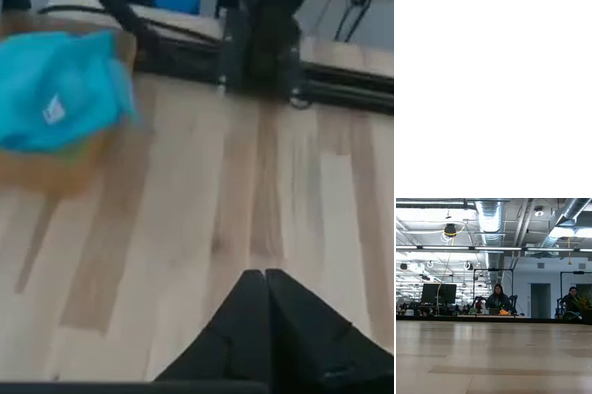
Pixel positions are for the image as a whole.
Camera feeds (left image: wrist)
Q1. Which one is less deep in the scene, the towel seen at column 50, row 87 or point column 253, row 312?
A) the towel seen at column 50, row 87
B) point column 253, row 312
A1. B)

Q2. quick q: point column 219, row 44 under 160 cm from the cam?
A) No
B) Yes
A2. B)

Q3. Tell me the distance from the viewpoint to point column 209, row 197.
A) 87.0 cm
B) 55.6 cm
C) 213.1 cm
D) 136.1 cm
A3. B)

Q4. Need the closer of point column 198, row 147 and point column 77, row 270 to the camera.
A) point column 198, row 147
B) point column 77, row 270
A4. B)

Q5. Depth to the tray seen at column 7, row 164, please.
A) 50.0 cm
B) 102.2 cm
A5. A)

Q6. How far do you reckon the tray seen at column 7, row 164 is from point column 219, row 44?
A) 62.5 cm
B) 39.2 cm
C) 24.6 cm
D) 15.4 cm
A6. B)

